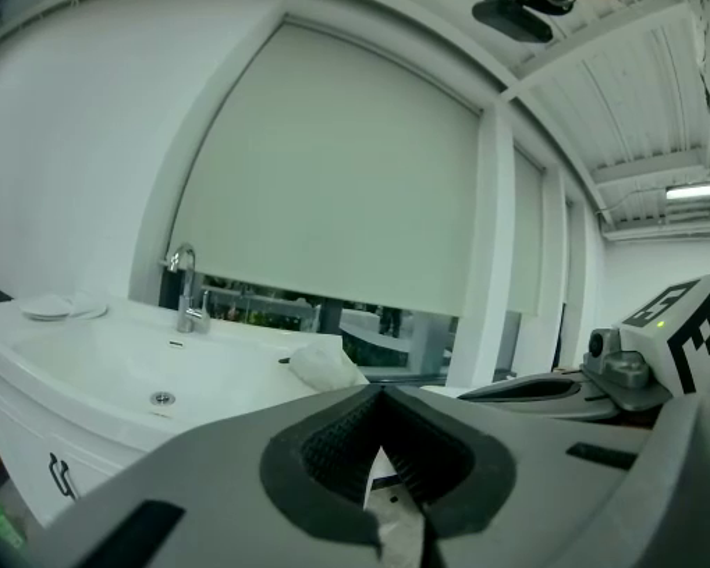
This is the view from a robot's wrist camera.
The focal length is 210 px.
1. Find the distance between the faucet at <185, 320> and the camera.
54.1 cm
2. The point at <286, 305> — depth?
145.6 cm
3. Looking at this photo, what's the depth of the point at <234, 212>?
78.1 cm
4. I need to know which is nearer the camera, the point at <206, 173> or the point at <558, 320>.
The point at <206, 173>
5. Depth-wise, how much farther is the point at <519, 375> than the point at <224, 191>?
75.6 cm
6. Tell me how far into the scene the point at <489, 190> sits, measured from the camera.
110.9 cm
